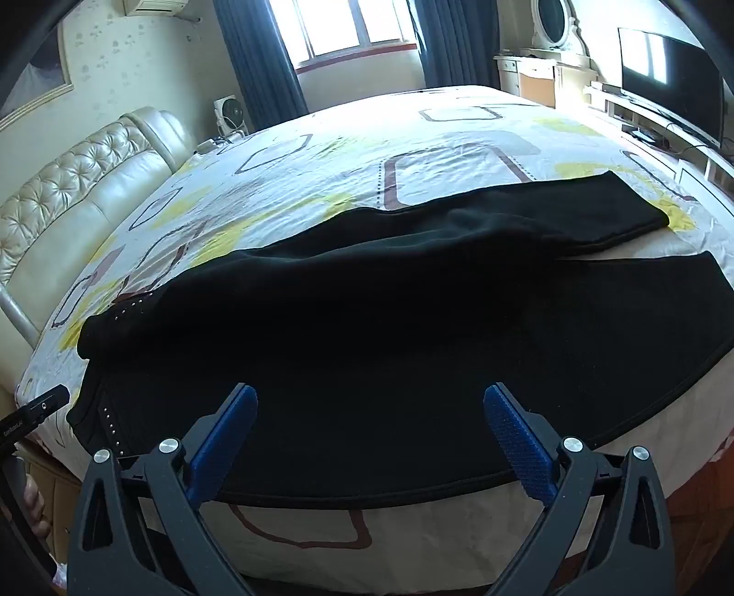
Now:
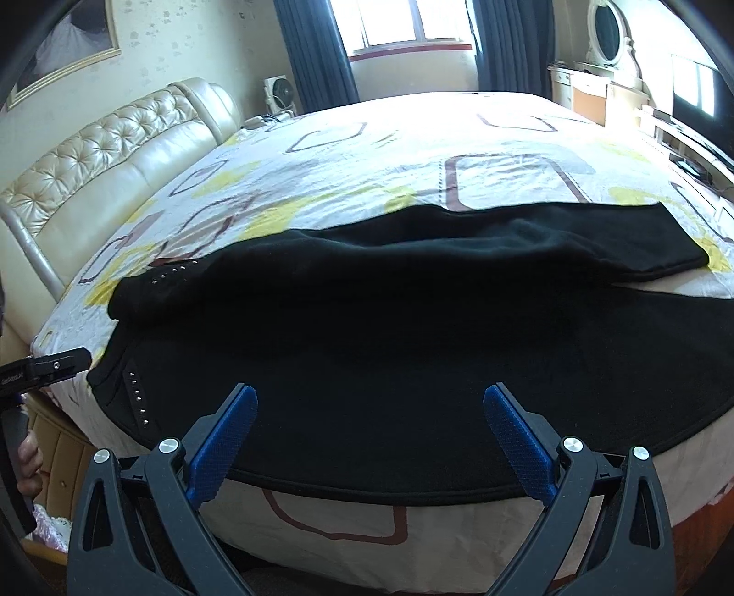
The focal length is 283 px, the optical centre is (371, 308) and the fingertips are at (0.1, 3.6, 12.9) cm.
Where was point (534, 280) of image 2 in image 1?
[472, 266]
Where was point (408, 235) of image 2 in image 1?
[343, 241]
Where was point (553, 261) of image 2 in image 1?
[490, 245]
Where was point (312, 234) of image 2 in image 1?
[254, 252]
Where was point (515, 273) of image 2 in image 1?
[450, 261]
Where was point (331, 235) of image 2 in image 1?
[272, 252]
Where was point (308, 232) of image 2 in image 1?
[252, 251]
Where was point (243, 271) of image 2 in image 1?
[194, 297]
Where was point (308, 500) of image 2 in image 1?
[275, 512]
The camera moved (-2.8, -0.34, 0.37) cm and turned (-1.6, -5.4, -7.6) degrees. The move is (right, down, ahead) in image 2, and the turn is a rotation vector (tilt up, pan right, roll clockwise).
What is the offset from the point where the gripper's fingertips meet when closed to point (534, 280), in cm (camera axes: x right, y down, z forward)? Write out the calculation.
In image 1: (472, 266)
Lens distortion: too large to triangulate
Depth ≈ 20.5 cm
Right of the camera ≈ 13.5 cm
Down from the camera ≈ -2.3 cm
From the fingertips = (right, down, depth) − fingertips = (13.5, -2.3, 20.5) − (0.1, 3.6, 12.9) = (13.4, -5.9, 7.6) cm
Between the fingers? no
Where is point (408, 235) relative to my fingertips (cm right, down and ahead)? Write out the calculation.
In image 1: (343, 241)
Lens distortion: small
Without the rotation = (343, 241) rotated by (1.6, 5.4, 7.6) degrees = (379, 231)
Shift in x = 379 − 408 = -29 px
Pixels from centre = 379 − 371 = 8 px
Depth = (focal length × move right − pixels from centre × move ahead) / shift = (283 × (-2.8) − 8 × 0.37) / (-29) = (-792.4 − 2.96) / (-29) = -795.36 / (-29) = 27.4 cm
Right of the camera ≈ 3.7 cm
Down from the camera ≈ -7.3 cm
From the fingertips = (right, down, depth) − fingertips = (3.7, -7.3, 27.4) − (0.1, 3.6, 12.9) = (3.6, -10.9, 14.5) cm
Between the fingers? no
